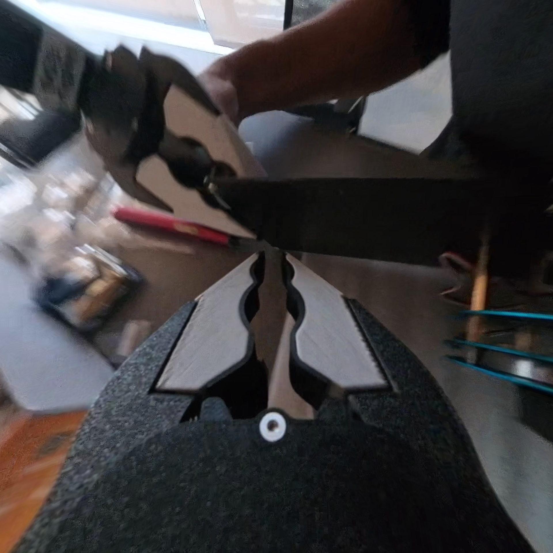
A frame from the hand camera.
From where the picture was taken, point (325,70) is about 10.1 in away.
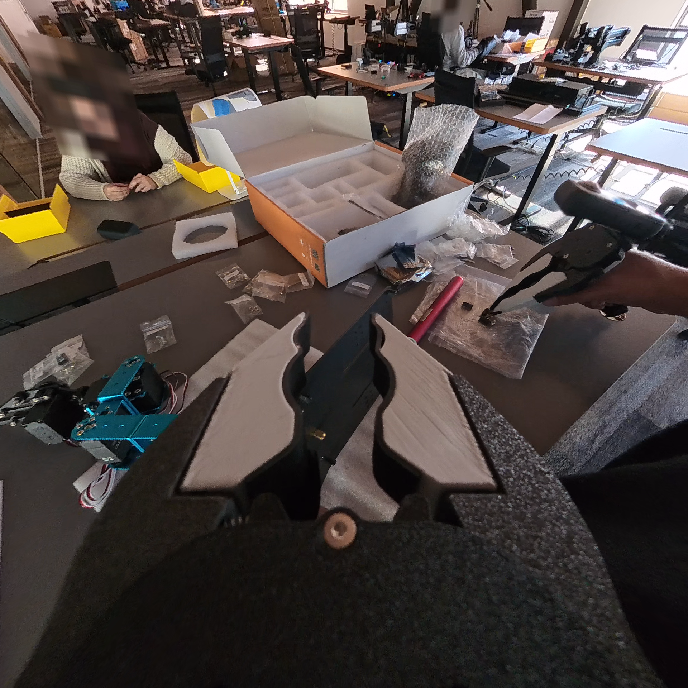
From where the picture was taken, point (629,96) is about 108.2 in away.
